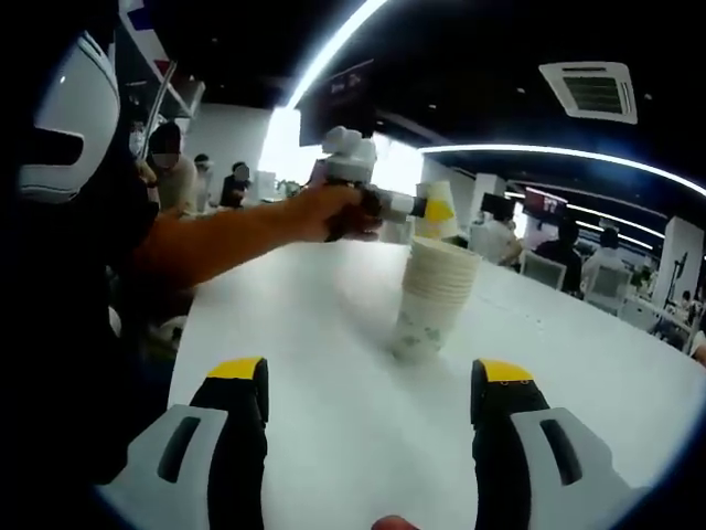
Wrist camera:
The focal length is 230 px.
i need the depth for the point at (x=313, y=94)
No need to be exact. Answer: ~1005 millimetres
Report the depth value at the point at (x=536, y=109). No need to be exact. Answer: ~2041 millimetres
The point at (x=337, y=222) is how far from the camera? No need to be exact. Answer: ~316 millimetres
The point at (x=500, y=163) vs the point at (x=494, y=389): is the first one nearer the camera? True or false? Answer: False
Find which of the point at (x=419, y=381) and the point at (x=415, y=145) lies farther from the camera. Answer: The point at (x=415, y=145)
